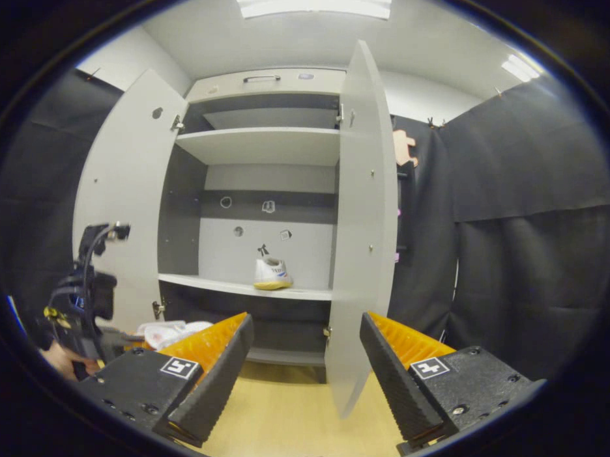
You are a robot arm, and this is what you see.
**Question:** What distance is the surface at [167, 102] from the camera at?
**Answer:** about 14.5 inches

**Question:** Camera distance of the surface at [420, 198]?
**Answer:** about 38.3 inches

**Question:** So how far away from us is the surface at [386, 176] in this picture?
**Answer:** about 7.8 inches

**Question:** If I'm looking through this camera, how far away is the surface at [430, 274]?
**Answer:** about 36.0 inches

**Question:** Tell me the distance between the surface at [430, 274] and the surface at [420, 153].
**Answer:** about 30.1 inches

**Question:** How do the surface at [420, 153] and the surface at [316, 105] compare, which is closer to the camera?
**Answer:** the surface at [316, 105]

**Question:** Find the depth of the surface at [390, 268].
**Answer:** about 7.5 inches

